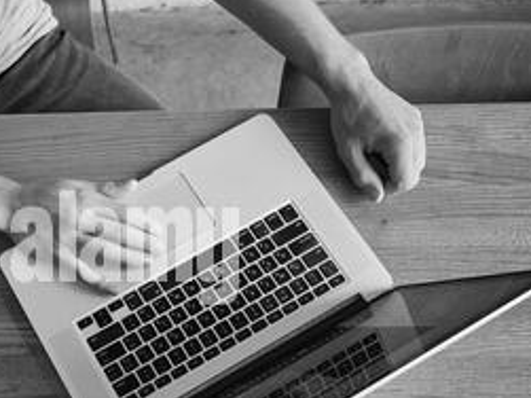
Camera distance of the laptop screen near (303, 388)? A rough figure will do.

~84 centimeters.

quick q: the laptop keyboard near (210, 303) under 200 centimeters from the cam? Return a boolean.

True

What's the distance from my viewpoint to the laptop? A rough figure will do.

~90 centimeters.

